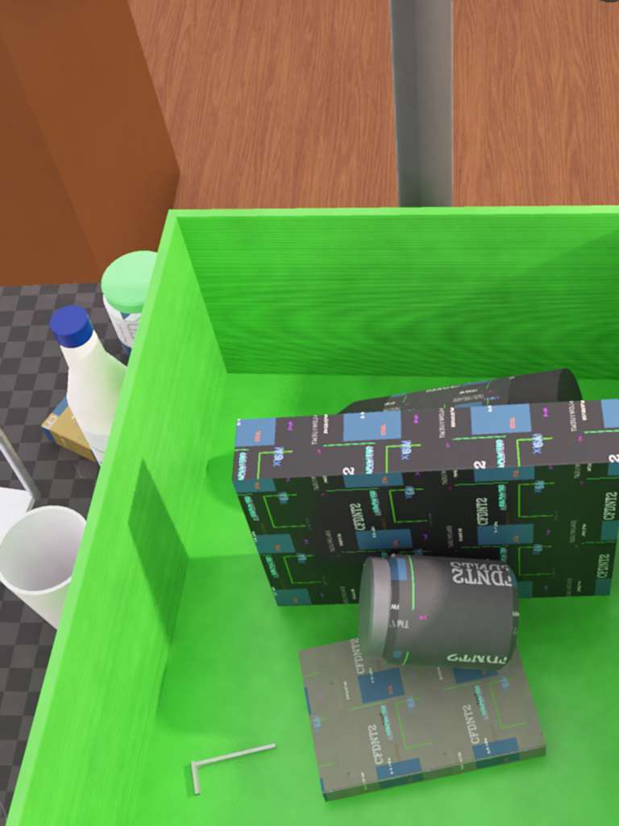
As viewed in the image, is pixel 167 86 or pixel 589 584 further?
pixel 167 86

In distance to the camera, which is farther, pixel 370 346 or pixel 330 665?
pixel 370 346

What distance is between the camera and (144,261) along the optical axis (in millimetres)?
1150

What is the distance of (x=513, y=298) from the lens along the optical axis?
1033 millimetres

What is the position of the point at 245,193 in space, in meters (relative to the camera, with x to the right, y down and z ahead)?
(-0.138, -0.474, 2.597)

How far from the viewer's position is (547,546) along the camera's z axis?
3.027ft

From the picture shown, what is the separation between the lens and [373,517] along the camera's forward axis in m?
0.896

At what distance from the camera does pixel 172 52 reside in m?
2.914

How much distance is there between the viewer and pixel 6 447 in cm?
105.4

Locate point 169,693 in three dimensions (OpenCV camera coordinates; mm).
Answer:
(-115, 231, 992)

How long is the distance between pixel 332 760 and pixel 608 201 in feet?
5.796

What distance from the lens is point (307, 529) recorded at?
914 mm

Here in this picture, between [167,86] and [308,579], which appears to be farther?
[167,86]

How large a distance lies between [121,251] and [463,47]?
1038 millimetres

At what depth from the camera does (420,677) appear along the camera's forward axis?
946 mm

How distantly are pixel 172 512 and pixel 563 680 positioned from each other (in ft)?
1.134
